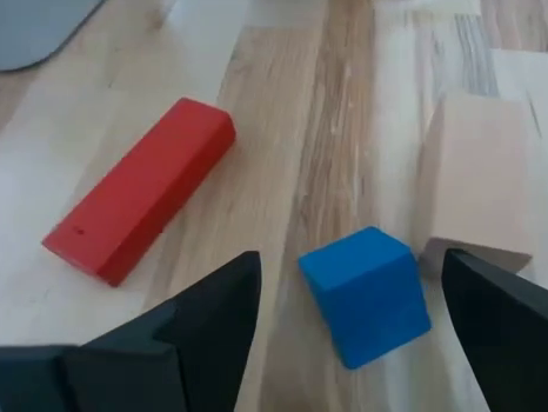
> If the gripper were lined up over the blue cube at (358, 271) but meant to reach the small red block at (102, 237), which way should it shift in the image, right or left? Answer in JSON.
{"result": "left"}
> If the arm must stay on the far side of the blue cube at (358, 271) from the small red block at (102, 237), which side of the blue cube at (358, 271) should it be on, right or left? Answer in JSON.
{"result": "right"}
